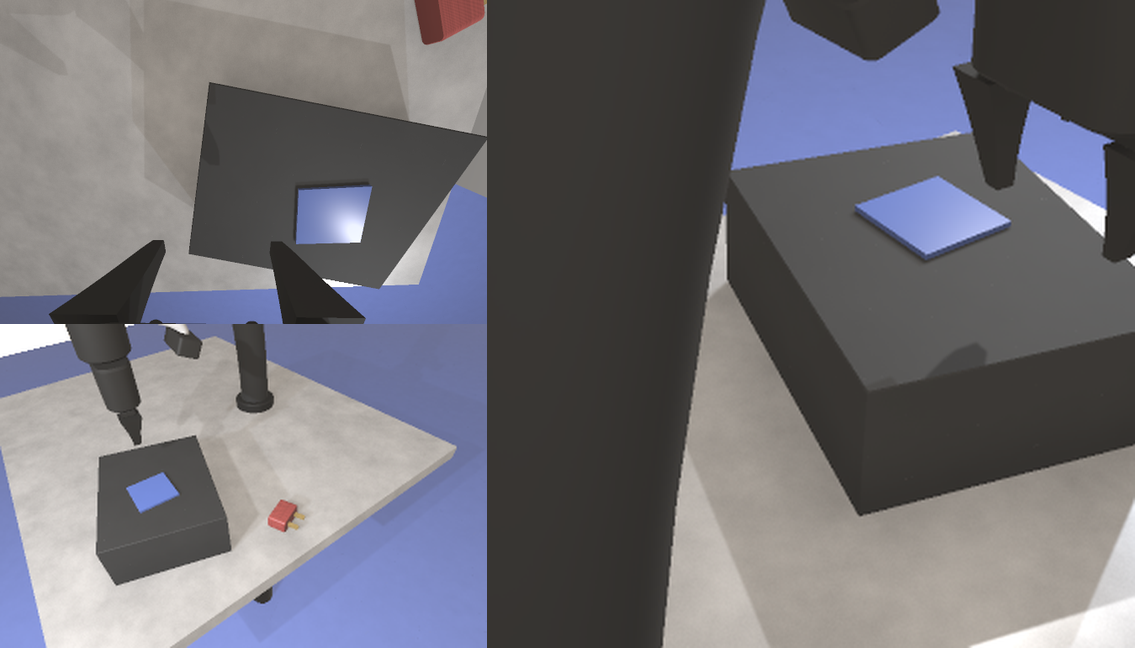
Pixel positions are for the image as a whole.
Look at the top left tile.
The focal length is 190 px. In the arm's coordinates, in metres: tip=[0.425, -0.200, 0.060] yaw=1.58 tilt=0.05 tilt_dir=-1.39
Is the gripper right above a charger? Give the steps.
Charger: at (450, 5)
Spot straight below the gripper: (224, 205)
Error right in the picture ≈ 0.169 m
Error up in the picture ≈ 0.155 m
Picture right, in the arm's axes = (cos(yaw), sin(yaw)) = (cos(1.58), sin(1.58)) = (-0.009, 1.000)
Picture up, in the arm's axes = (-sin(yaw), cos(yaw)) = (-1.000, -0.009)
Move = error right * picture right + error up * picture up = 0.169 * (-0.009, 1.000) + 0.155 * (-1.000, -0.009) = (-0.157, 0.168) m
Target = tip + move = (0.425, -0.200) + (-0.157, 0.168) = (0.268, -0.032) m
Length of the move = sqrt((-0.157)^2 + 0.168^2) = 0.230 m
Lined up (within 0.02 m)? 0.230 >= 0.02, so no
